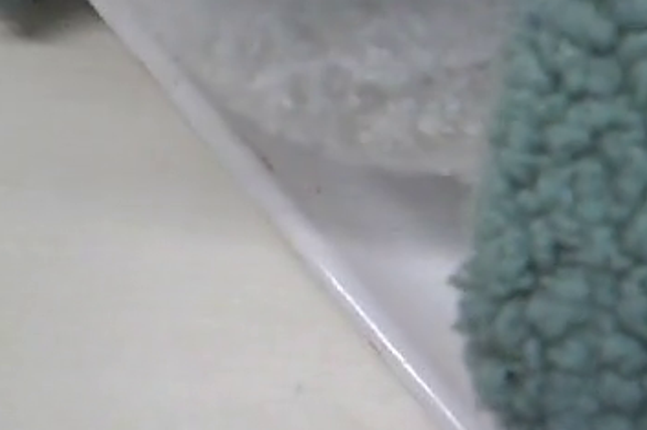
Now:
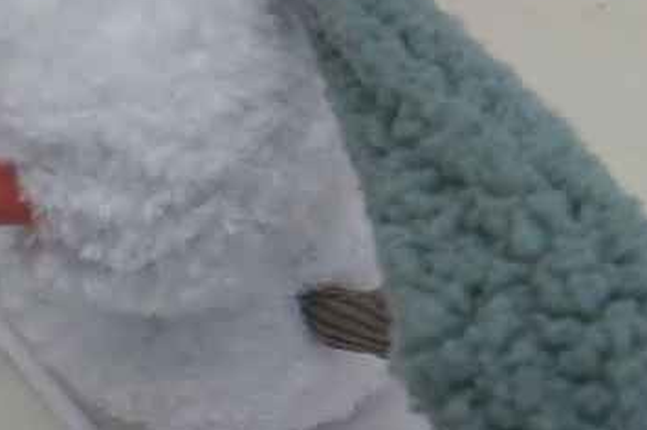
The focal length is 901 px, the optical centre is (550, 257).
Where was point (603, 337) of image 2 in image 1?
moved
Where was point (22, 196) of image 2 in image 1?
out of view
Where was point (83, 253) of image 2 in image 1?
out of view
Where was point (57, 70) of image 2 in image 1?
out of view
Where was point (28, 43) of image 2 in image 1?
out of view
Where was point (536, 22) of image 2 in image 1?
out of view
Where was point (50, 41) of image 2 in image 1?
out of view
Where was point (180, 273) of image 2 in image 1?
out of view
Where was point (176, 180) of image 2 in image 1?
out of view
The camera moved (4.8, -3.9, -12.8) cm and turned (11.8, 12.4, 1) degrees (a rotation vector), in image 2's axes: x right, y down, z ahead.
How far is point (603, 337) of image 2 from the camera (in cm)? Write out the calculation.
In image 1: it moved, so can't triangulate
Depth by eye ≈ 9.5 cm
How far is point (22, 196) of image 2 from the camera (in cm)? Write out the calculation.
In image 1: out of view, so can't triangulate
Depth by eye ≈ 21.0 cm
